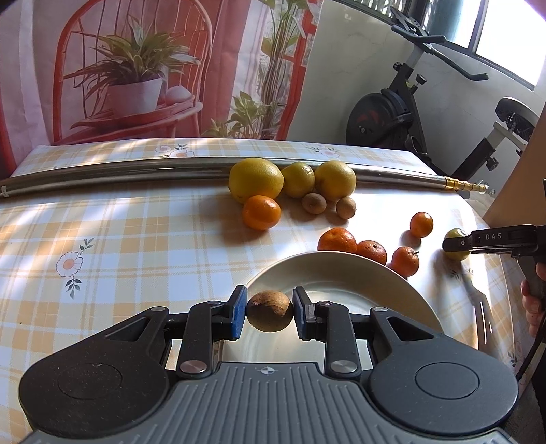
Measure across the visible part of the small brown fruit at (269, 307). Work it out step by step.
Actual span: about 2.4 cm
Opposite edges: (269, 290), (269, 332)
Apparent span = 332 - 290 = 42 px
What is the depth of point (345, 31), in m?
1.064
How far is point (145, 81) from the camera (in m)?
0.470
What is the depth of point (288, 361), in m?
0.173
